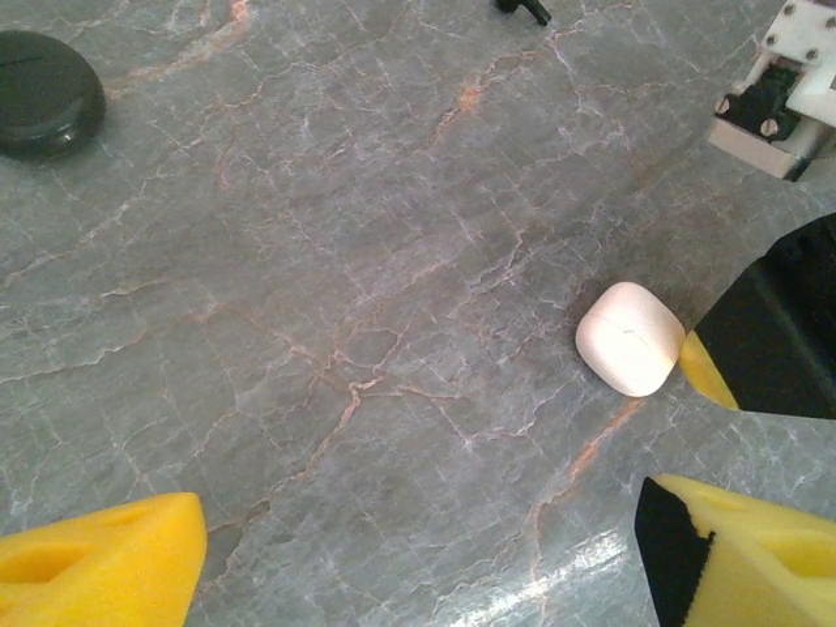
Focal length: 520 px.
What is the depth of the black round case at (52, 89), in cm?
19.9
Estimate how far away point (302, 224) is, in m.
0.220
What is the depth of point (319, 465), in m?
0.203
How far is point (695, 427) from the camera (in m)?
0.247
